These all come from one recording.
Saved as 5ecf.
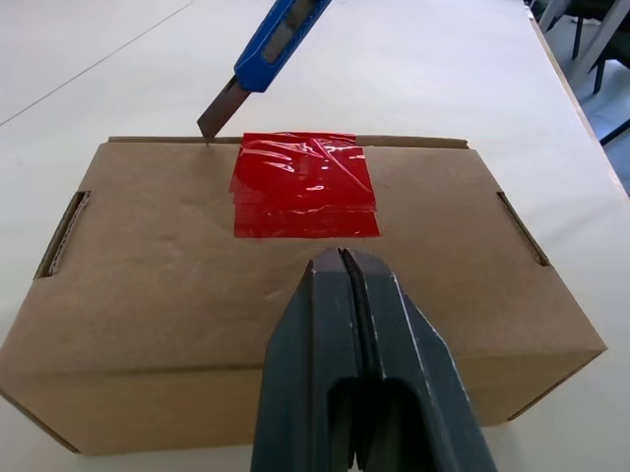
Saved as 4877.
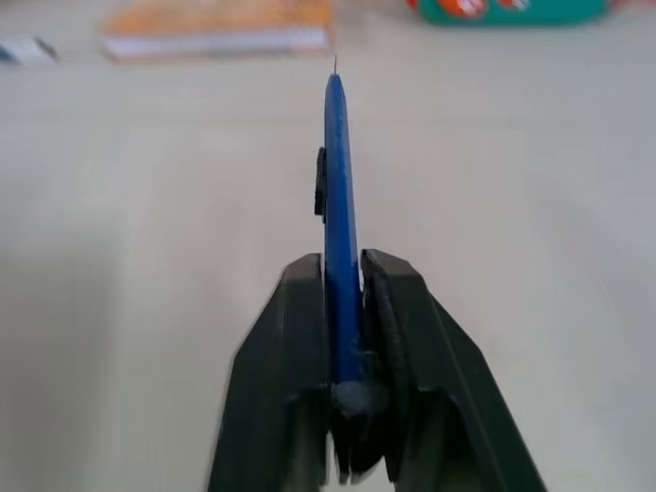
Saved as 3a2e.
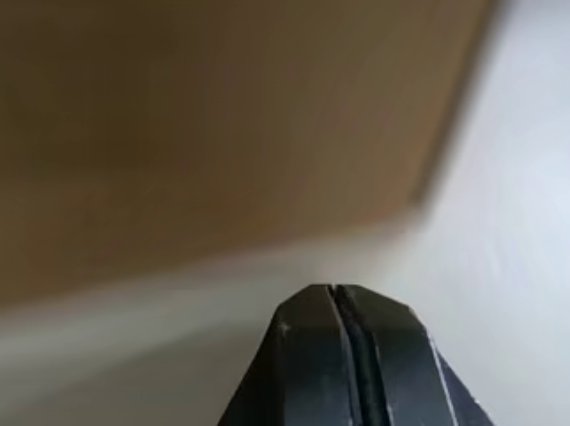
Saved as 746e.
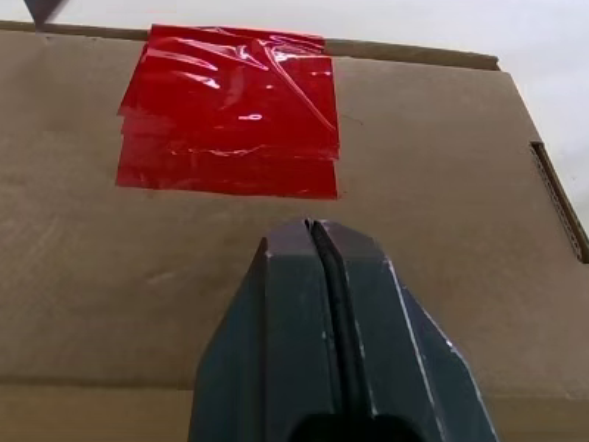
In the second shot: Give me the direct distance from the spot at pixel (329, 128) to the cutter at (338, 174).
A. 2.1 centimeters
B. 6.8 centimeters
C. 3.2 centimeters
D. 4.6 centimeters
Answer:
A
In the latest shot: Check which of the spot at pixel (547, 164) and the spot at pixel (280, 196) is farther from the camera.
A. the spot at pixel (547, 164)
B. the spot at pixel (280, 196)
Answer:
A
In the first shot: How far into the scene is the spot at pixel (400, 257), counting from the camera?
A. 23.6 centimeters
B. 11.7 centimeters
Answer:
B
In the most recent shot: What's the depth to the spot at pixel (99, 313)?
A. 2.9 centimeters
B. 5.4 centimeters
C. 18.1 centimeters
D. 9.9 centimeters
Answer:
D
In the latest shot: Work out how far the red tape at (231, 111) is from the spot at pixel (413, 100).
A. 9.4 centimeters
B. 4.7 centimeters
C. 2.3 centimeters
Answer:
B
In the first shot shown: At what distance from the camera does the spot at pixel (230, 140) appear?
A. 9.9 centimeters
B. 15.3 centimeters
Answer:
B
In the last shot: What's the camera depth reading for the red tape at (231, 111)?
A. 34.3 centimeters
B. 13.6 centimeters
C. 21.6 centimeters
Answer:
B
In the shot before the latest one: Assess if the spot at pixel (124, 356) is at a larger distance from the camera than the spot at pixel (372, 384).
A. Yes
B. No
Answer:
A
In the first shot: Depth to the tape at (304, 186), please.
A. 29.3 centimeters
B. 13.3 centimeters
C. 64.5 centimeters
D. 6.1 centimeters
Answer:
B
